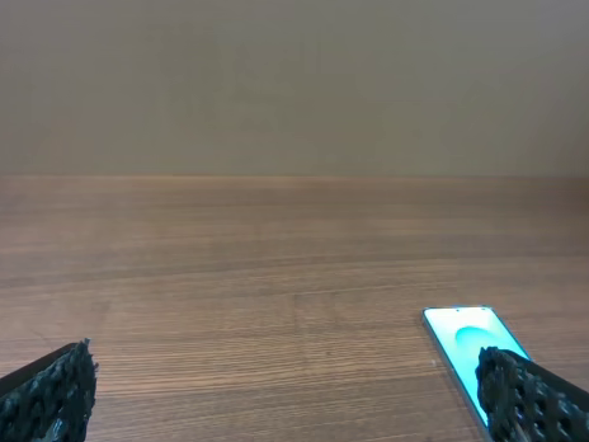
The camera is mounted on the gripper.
Guess how far the point at (61, 32) is from the lens. 501 mm, roughly.
Is the point at (102, 294) in front of the point at (451, 139), as seen from the camera? Yes.
Camera-wise, the point at (311, 140) or the point at (309, 225), which is closer? The point at (309, 225) is in front.
